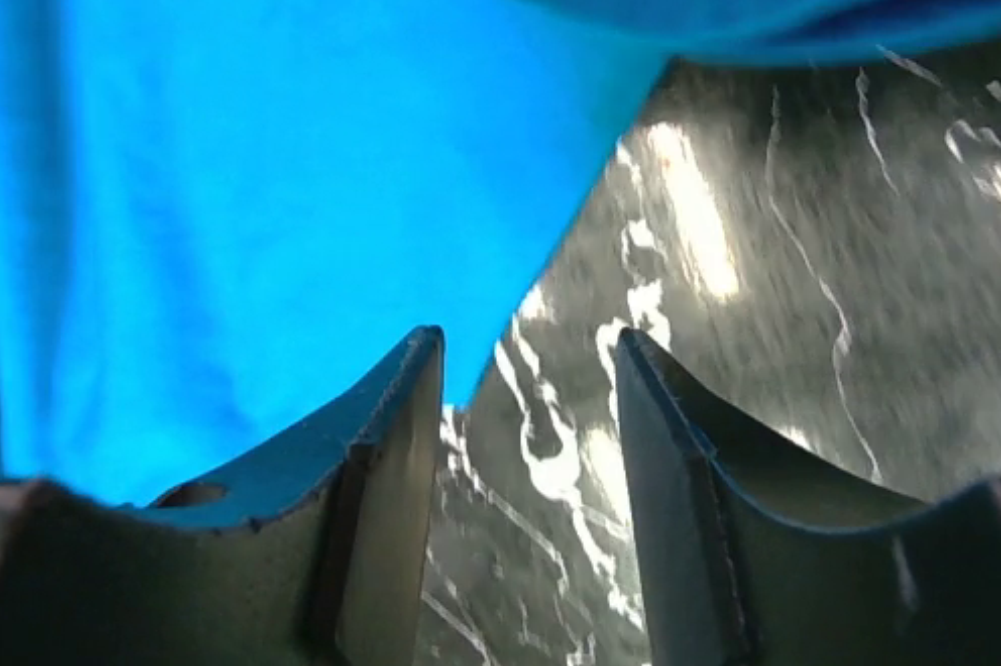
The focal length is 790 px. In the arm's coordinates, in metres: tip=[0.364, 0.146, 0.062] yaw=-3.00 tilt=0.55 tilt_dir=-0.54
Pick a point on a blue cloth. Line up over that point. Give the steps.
Blue cloth: pixel (307, 29)
Where the gripper would land: (624, 222)
Gap right in the picture ≈ -0.082 m
Gap up in the picture ≈ 0.040 m
Picture right, in the arm's axes = (cos(yaw), sin(yaw)) = (cos(-3.00), sin(-3.00)) = (-0.990, -0.141)
Picture up, in the arm's axes = (-sin(yaw), cos(yaw)) = (0.141, -0.990)
Move = gap right * picture right + gap up * picture up = -0.082 * (-0.990, -0.141) + 0.040 * (0.141, -0.990) = (0.087, -0.028) m
Goal = tip + move = (0.364, 0.146) + (0.087, -0.028) = (0.451, 0.118) m
Length of the move = sqrt(0.087^2 + (-0.028)^2) = 0.091 m
Lined up before moving (within 0.02 m)? 0.091 >= 0.02, so no
